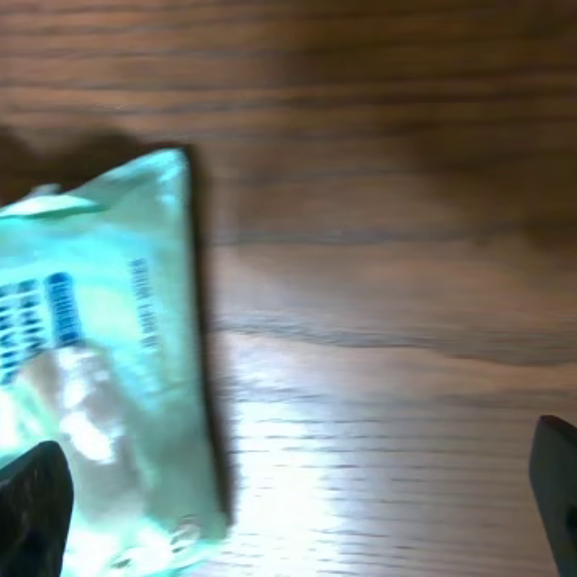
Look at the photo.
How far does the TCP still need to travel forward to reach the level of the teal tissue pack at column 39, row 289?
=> Looks like 3.4 cm.
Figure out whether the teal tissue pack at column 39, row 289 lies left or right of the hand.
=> left
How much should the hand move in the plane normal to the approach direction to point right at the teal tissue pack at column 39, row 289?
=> Move the gripper 5.6 cm to the left and 2.2 cm up.
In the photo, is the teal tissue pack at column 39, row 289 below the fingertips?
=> No.
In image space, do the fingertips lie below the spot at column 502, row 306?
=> Yes.
